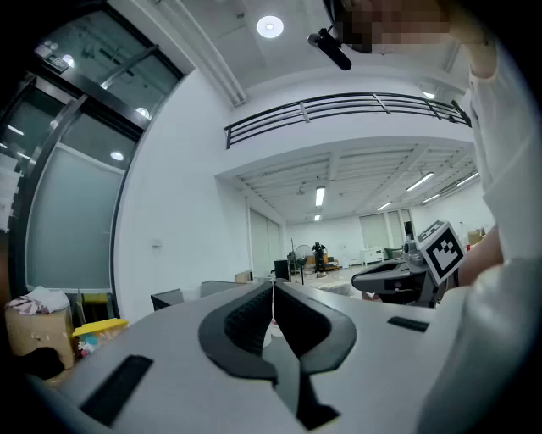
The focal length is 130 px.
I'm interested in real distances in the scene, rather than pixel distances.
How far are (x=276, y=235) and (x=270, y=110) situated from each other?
4525 mm

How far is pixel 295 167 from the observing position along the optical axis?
240.8cm

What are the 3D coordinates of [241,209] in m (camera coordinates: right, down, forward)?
(-0.637, -0.211, 2.809)

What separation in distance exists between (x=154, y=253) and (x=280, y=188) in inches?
115.41

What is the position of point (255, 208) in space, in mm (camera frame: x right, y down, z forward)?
(-441, -330, 3751)

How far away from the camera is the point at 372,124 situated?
1315 mm

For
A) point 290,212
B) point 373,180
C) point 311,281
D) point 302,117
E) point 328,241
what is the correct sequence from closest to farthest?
point 302,117 < point 373,180 < point 311,281 < point 290,212 < point 328,241

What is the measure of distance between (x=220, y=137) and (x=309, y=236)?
18.308 feet

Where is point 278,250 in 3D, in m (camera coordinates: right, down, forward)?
(0.355, 1.386, 5.511)

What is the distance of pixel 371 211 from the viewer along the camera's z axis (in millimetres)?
5572

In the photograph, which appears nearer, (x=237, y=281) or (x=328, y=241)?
(x=237, y=281)

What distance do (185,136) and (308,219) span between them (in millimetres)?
5904

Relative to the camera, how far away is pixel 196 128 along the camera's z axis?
163.2 cm

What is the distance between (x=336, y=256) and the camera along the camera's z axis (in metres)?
5.64

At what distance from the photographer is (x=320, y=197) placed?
3.14 metres

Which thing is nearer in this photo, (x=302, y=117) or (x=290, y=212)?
(x=302, y=117)

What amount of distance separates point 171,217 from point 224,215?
101.5 centimetres

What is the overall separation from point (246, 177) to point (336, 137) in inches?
73.97

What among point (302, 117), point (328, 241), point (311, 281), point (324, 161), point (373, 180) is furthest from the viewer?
point (328, 241)

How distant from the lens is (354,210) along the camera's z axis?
5.41 m

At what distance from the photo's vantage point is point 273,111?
2.12 m

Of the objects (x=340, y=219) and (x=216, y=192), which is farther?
(x=340, y=219)

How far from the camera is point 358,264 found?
5.25 metres
